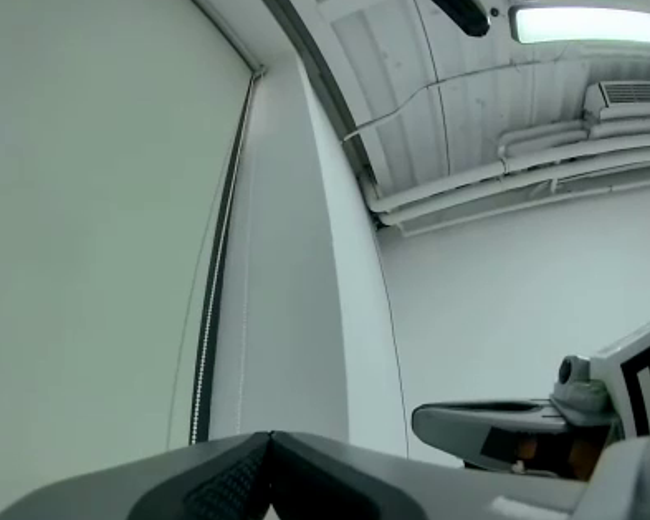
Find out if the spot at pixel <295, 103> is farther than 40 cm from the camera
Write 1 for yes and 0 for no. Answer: 1
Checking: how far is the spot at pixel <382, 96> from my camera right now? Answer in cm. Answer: About 154.7 cm.
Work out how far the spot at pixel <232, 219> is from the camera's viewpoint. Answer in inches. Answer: About 21.0 in.
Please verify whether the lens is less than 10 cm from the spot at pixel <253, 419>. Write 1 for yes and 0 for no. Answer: 0
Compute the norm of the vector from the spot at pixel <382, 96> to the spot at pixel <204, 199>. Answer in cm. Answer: About 153.5 cm.
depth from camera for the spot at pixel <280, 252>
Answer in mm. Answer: About 415 mm.
